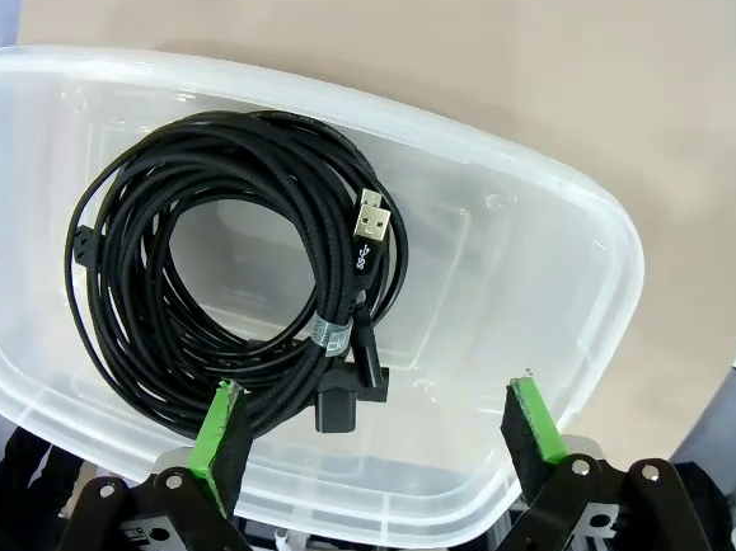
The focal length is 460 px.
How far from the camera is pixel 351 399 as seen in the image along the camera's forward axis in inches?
8.87

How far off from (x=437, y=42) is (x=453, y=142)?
0.118 metres

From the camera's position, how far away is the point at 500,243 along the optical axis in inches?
10.48

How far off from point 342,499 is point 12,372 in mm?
221

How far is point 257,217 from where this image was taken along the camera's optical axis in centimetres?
26.2

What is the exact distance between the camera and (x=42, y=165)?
235 millimetres

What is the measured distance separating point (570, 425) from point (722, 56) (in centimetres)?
29.6

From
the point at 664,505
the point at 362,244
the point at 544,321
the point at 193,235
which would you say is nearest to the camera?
the point at 664,505

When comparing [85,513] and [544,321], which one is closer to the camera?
[85,513]

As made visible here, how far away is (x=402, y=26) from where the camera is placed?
21.9 cm

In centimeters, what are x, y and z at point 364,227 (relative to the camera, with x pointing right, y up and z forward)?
(-0.2, 2.1, 20.7)

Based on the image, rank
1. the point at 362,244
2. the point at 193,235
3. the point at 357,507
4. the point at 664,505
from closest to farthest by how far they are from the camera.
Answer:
the point at 664,505 < the point at 362,244 < the point at 357,507 < the point at 193,235

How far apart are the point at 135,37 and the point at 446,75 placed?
0.184 meters

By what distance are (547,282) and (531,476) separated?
189mm

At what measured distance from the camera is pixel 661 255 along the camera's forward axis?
26.6cm

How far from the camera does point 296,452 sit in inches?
10.33

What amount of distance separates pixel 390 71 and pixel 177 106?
0.396 feet

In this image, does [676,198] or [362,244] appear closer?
[362,244]

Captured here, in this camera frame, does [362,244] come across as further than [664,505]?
Yes

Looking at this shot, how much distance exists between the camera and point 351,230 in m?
0.205

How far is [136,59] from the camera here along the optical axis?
13.2 cm

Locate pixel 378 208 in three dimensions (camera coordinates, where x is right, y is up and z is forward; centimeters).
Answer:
(0.5, 3.0, 20.9)

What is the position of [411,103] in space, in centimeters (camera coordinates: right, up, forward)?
(2.3, 9.3, 23.7)
